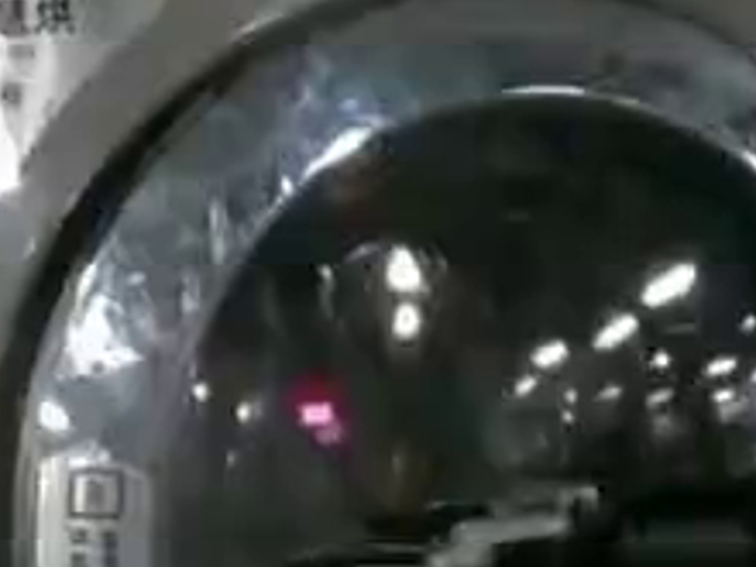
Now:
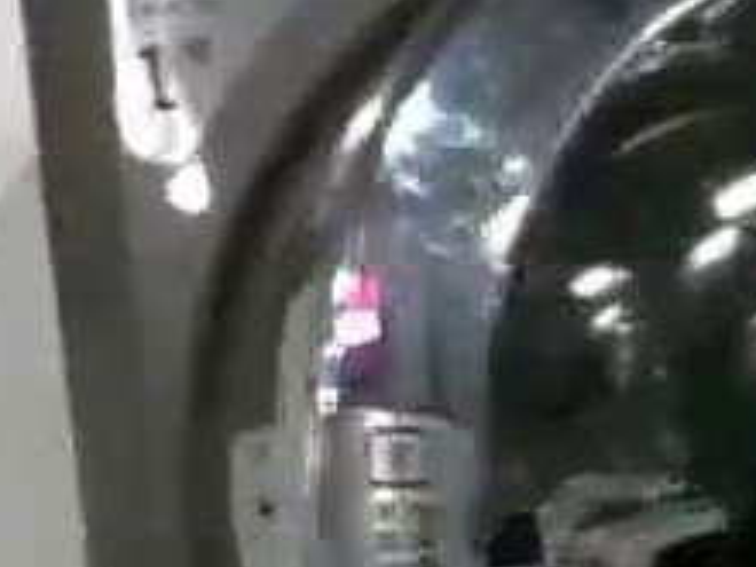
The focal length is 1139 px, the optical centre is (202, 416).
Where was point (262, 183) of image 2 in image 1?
[65, 237]
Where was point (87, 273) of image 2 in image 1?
out of view
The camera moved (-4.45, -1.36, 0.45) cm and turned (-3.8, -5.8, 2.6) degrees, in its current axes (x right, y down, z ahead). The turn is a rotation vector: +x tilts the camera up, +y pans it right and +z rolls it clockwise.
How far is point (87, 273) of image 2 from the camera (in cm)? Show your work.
Same point in image 1: out of view, so can't triangulate
Depth ≈ 59.3 cm
